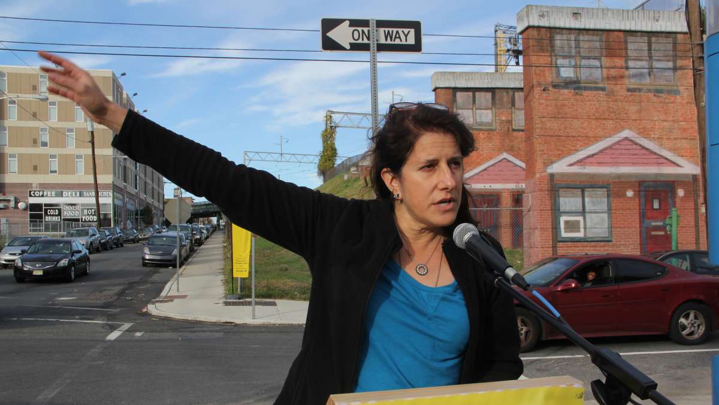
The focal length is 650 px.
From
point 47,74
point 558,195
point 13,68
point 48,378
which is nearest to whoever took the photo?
point 47,74

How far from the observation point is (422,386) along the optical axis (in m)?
2.20

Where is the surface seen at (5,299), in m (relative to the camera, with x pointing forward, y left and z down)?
(17.17, 9.32, 2.56)

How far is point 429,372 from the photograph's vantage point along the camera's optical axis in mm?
2213

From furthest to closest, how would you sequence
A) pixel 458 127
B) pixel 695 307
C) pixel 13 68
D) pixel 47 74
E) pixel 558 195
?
pixel 13 68 > pixel 558 195 > pixel 695 307 > pixel 458 127 > pixel 47 74

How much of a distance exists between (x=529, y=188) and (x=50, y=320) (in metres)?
14.7

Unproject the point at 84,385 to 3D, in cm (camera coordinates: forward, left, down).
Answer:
(797, 336, 223)

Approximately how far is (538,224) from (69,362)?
15121 millimetres

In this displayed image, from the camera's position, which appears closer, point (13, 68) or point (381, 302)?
point (381, 302)

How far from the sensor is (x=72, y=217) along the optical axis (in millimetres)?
65188

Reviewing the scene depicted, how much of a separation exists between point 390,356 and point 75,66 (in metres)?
1.40

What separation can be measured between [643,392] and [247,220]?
1.33 metres

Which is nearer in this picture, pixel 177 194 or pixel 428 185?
pixel 428 185

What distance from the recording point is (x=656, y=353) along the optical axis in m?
10.1

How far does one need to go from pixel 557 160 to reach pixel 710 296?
10345mm

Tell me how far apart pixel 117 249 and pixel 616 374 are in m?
47.9

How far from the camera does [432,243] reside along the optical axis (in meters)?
2.51

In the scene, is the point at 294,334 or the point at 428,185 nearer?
the point at 428,185

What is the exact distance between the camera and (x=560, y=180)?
21.0 metres

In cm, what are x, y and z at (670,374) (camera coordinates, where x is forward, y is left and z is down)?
(866, -413, 229)

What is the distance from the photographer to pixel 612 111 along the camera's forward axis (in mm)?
21453

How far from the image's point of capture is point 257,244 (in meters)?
42.9

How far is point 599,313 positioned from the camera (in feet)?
34.3
